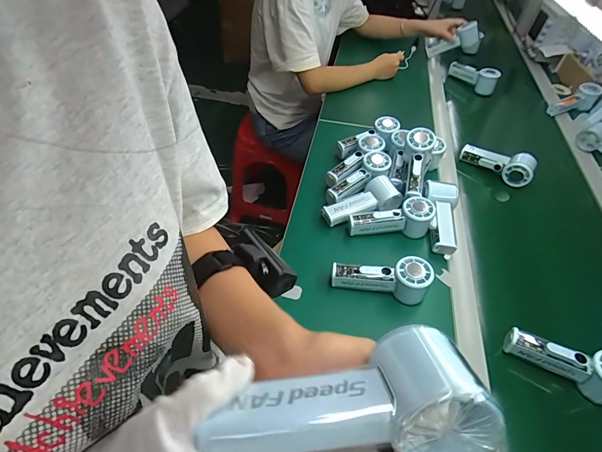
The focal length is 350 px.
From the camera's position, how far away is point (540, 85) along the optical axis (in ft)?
3.649

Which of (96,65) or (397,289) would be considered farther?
(397,289)

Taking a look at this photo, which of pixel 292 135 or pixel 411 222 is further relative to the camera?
pixel 292 135

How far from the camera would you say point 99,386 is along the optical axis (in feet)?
0.586

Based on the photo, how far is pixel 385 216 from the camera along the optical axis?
64.7 cm

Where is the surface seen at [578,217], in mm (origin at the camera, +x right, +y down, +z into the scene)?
(690, -20, 874)

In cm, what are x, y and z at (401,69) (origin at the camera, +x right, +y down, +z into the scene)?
(31.0, -48.2, 108.6)

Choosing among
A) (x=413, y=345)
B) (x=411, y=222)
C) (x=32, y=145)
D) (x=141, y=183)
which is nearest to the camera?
(x=32, y=145)

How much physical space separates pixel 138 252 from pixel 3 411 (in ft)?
0.283

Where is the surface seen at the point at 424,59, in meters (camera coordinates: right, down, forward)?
(0.410, -0.554, 1.171)

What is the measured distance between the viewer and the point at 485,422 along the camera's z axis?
0.563ft

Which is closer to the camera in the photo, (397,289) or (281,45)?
(397,289)

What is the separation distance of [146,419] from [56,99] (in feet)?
0.537

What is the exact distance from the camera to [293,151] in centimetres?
117.3

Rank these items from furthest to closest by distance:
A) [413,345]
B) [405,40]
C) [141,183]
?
[405,40] > [413,345] > [141,183]

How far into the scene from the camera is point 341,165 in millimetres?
735

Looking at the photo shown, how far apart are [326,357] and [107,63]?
0.676 feet

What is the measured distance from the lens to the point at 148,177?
0.664ft

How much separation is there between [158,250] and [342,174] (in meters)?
0.558

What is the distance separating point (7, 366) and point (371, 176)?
64.1 cm

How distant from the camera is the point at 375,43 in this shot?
4.000ft

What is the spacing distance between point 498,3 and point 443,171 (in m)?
1.130

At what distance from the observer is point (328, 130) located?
34.40 inches
